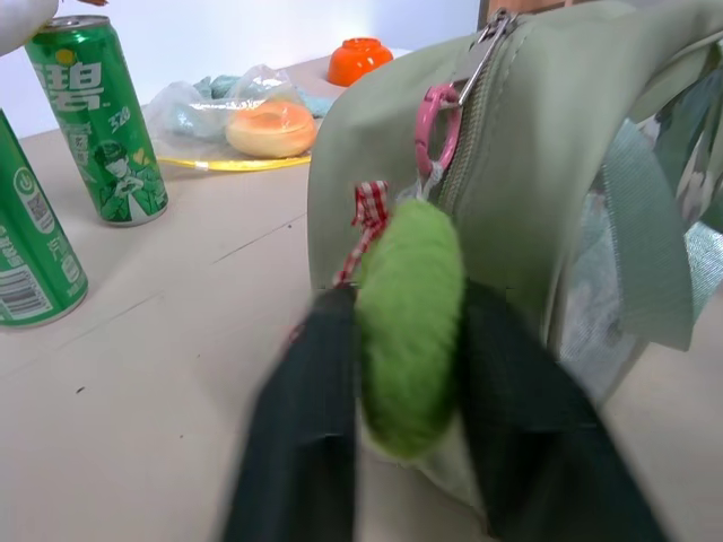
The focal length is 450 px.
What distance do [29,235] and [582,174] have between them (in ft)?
0.875

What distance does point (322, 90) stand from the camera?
64.2 cm

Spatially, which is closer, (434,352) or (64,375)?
(434,352)

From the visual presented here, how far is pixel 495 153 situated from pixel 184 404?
18.6 cm

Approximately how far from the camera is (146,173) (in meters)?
0.337

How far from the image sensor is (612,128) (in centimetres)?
10.0

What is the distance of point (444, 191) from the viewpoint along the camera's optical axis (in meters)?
0.107

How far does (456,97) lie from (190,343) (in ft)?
0.664

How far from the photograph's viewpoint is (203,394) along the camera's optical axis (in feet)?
0.723

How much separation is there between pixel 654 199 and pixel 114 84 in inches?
12.59

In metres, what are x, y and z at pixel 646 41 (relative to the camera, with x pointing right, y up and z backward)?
(0.072, 0.058, -0.112)

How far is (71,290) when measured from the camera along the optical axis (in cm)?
26.6

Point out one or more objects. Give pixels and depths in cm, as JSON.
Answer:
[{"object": "soft green plush keychain", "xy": [409, 321], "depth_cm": 7.3}]

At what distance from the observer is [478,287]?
3.42 inches

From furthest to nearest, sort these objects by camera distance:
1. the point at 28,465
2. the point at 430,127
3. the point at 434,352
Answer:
the point at 28,465 → the point at 430,127 → the point at 434,352

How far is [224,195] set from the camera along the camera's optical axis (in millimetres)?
383

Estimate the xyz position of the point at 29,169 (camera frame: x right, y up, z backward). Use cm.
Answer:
(-17.9, 5.5, -23.9)
